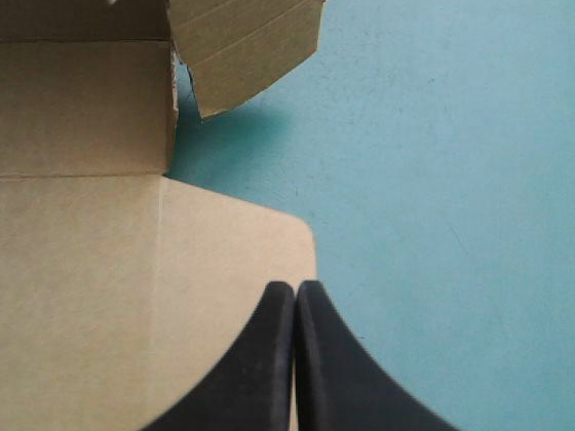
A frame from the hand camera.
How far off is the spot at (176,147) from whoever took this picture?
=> ~357 millimetres.
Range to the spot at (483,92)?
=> ~422 millimetres.
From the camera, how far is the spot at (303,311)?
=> ~103 millimetres.
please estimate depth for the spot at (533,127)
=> ~420 millimetres.
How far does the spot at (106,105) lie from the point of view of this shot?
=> ~329 millimetres.
